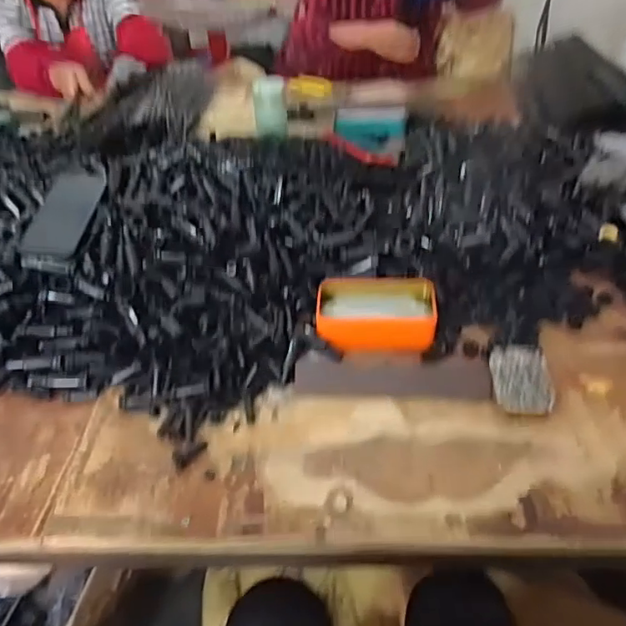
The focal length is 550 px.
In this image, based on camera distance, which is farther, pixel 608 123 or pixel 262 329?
pixel 608 123

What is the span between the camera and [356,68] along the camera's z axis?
1405 millimetres

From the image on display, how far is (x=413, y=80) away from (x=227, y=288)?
0.942m

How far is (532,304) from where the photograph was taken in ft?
2.243

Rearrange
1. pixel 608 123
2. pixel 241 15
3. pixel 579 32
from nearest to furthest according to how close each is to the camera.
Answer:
1. pixel 608 123
2. pixel 579 32
3. pixel 241 15

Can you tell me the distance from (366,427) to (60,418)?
1.110ft

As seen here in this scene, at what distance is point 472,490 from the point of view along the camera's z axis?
0.528 m

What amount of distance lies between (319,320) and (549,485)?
31.4 centimetres

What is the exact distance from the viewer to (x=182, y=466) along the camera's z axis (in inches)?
22.04

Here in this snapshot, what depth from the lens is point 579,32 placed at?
1303mm

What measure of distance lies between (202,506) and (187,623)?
0.779 meters

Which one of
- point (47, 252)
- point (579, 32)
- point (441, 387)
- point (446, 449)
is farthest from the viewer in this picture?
point (579, 32)

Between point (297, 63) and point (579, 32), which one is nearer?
point (579, 32)

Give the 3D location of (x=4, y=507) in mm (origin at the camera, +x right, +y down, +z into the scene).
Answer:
(-300, 189, 537)

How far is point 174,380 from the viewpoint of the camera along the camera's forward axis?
63.0 centimetres

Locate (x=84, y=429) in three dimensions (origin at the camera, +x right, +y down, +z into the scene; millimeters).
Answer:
(-249, 127, 601)

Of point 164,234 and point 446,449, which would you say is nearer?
point 446,449

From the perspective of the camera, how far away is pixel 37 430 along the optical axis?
0.601 m

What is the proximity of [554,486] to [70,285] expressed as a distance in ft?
1.902

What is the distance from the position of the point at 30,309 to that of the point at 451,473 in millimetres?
535

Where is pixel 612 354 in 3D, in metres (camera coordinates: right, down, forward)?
(0.343, 0.047, 0.633)

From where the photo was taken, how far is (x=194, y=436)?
585 millimetres

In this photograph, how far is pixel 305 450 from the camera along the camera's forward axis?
571mm
